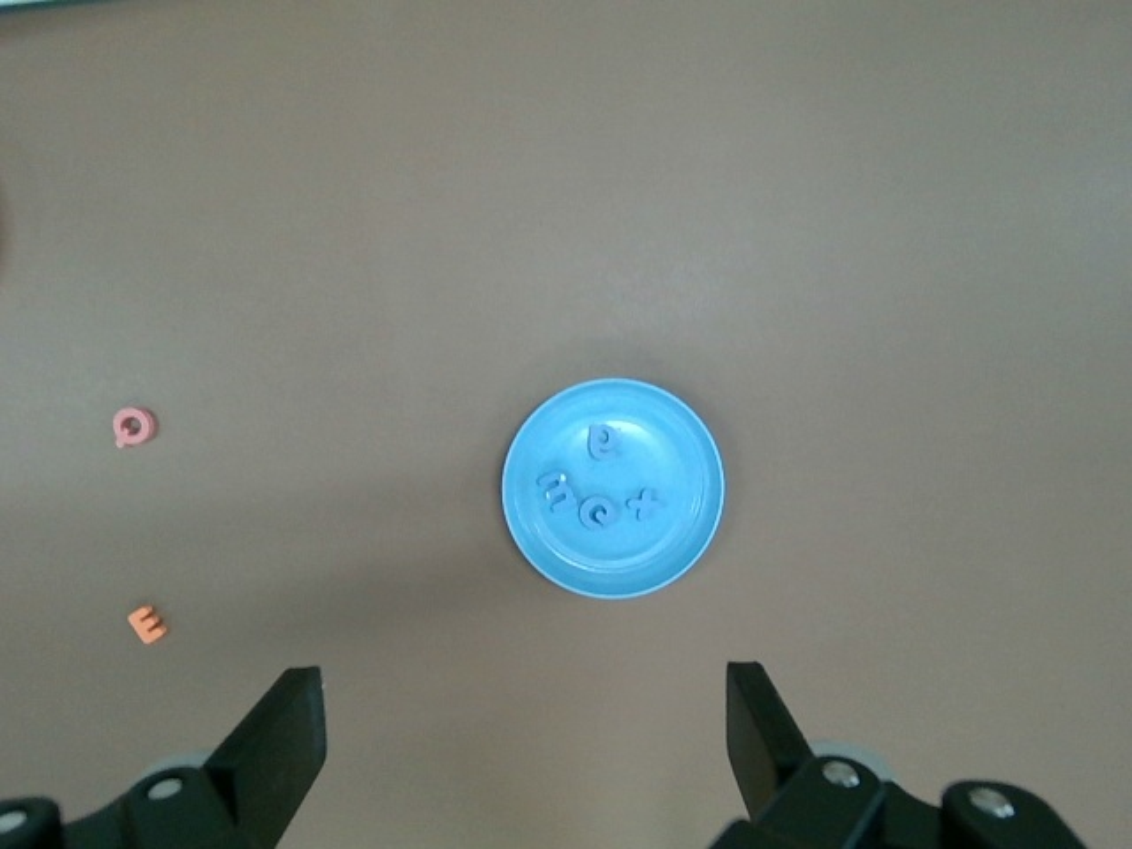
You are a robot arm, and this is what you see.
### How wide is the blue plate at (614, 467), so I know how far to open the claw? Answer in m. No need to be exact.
I'd estimate 0.20 m.

